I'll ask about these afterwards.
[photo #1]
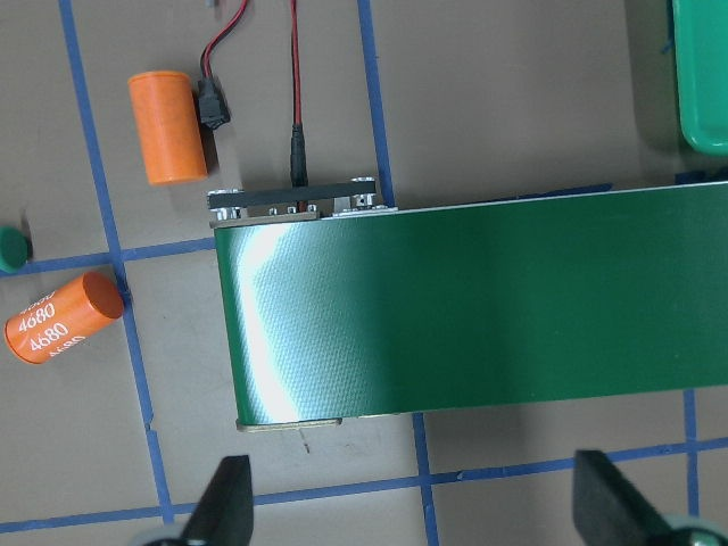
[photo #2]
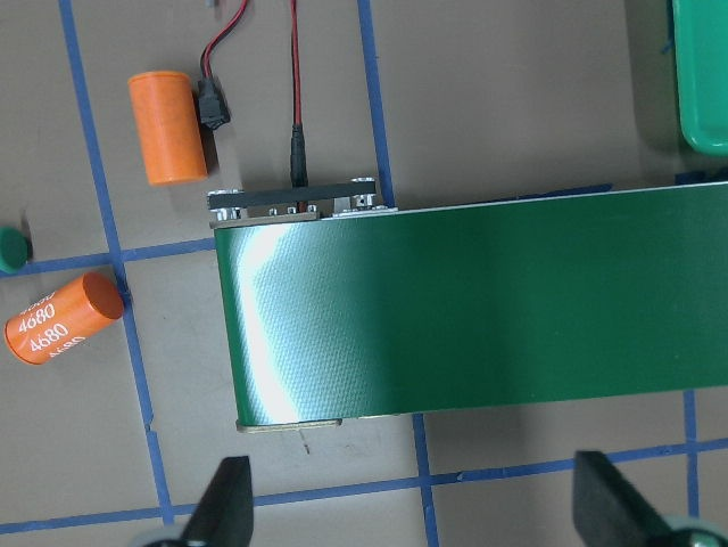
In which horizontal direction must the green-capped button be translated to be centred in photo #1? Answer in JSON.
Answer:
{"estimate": "right"}
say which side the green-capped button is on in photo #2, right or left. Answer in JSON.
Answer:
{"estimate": "left"}
